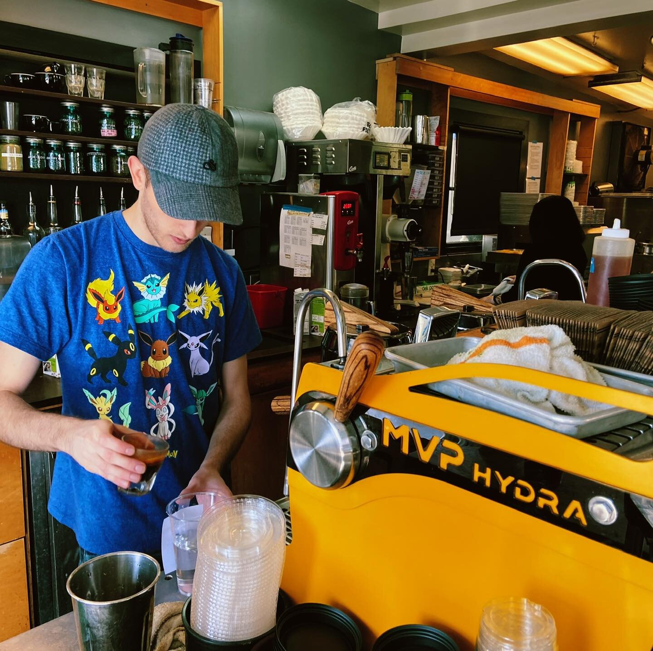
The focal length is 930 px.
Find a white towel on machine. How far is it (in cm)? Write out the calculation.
Location: (536, 358)
Endpoints: (459, 352), (604, 405)
Apparent span = sqrt((604 - 459)^2 + (405 - 352)^2) = 154 px
Physical span ≈ 21.5 cm
Distance from the camera = focal length * physical span / apparent span = 930 * 21.5 / 154 = 129.8 cm
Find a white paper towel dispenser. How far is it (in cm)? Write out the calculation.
Location: (258, 144)
Endpoints: (245, 108), (271, 182)
Apparent span = sqrt((271 - 245)^2 + (182 - 108)^2) = 78 px
Physical span ≈ 32.1 cm
Distance from the camera = focal length * physical span / apparent span = 930 * 32.1 / 78 = 382.7 cm
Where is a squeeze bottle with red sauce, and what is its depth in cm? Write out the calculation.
Location: (608, 261)
Endpoints: (593, 304), (620, 220)
Apparent span = sqrt((620 - 593)^2 + (304 - 220)^2) = 88 px
Physical span ≈ 20.6 cm
Distance from the camera = focal length * physical span / apparent span = 930 * 20.6 / 88 = 217.7 cm
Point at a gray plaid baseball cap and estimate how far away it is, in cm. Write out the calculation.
Location: (192, 164)
Endpoints: (166, 105), (225, 222)
Apparent span = sqrt((225 - 166)^2 + (222 - 105)^2) = 131 px
Physical span ≈ 25.3 cm
Distance from the camera = focal length * physical span / apparent span = 930 * 25.3 / 131 = 179.6 cm
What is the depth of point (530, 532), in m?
1.168
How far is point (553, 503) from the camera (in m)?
1.146
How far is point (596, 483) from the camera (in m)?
1.114
